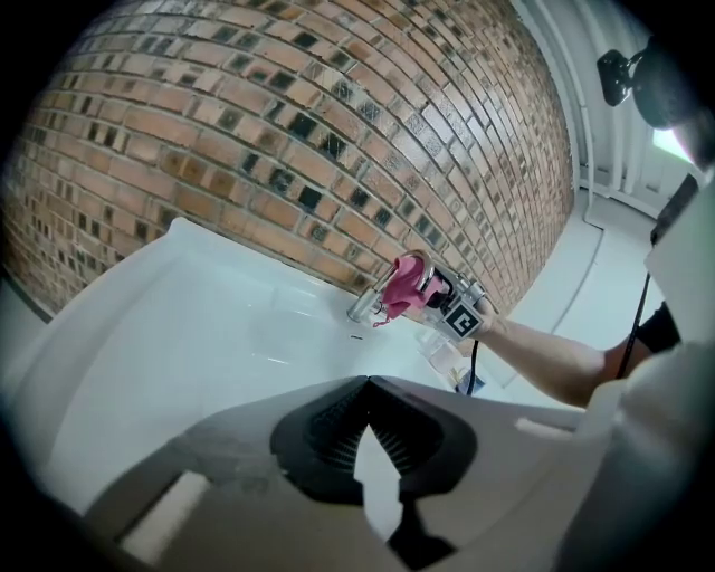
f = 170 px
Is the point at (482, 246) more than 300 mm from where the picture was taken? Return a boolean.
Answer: True
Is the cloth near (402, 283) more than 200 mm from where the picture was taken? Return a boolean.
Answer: True
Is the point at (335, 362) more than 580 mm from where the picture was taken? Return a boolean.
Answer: False
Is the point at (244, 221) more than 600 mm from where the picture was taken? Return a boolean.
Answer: False
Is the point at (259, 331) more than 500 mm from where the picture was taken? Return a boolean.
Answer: False
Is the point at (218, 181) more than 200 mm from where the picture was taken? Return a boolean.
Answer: True
